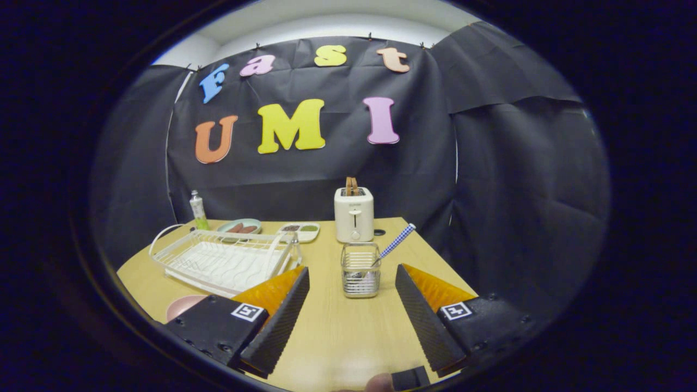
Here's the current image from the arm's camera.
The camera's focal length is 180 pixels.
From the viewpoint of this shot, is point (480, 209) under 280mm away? no
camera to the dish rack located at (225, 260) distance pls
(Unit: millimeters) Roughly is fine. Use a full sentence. The z-distance from the camera to the dish rack located at (225, 260) is 364mm.
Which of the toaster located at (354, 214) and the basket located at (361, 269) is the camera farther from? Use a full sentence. Looking at the toaster located at (354, 214) and the basket located at (361, 269), the one further back is the toaster.
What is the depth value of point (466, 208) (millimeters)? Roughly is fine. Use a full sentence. From where the picture was taken, point (466, 208) is about 762mm away.
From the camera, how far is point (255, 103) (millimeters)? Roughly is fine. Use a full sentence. Point (255, 103) has a depth from the camera of 685mm.
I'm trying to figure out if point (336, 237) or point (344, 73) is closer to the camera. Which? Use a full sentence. Of point (344, 73) and point (336, 237), the one nearer the lens is point (336, 237).
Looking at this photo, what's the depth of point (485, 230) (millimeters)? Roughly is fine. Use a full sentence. Relative to the camera, point (485, 230) sits at a depth of 618mm.
